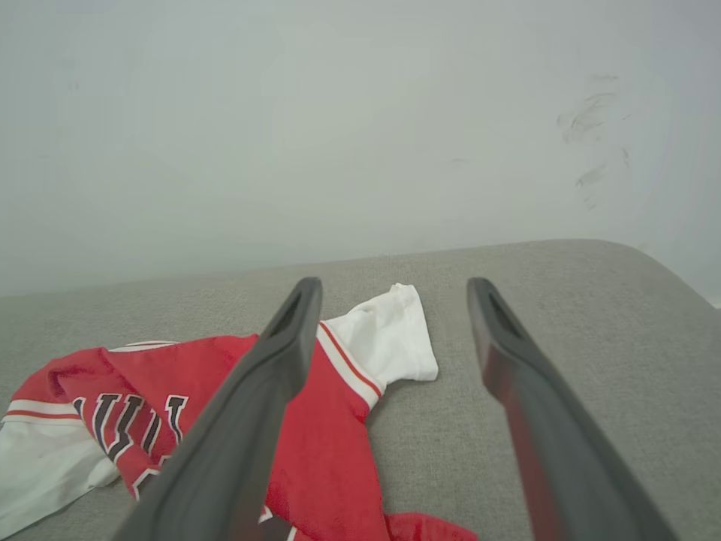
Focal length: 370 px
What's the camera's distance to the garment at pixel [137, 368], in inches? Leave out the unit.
11.0
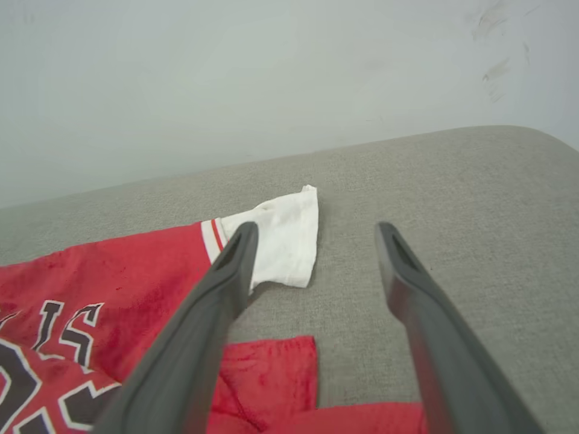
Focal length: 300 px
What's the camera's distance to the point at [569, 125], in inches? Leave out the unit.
21.0
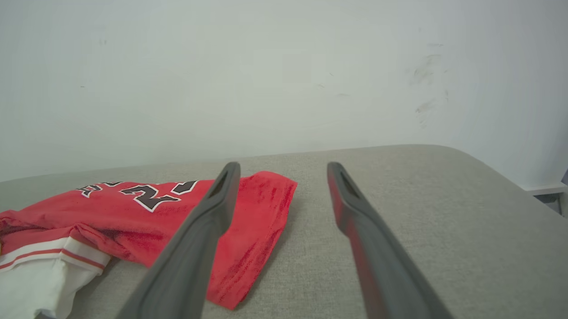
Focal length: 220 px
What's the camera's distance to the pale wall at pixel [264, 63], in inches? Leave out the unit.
20.0
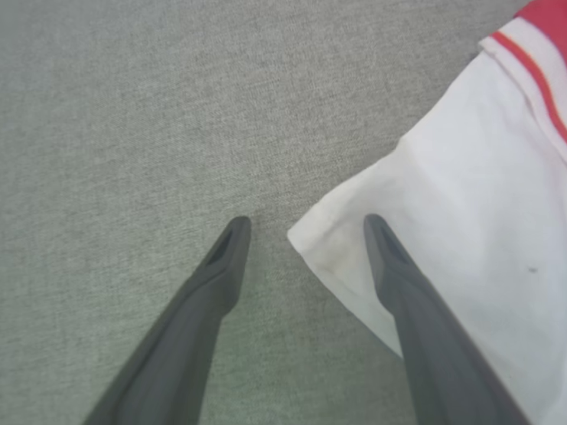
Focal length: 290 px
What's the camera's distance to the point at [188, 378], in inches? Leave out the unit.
2.6
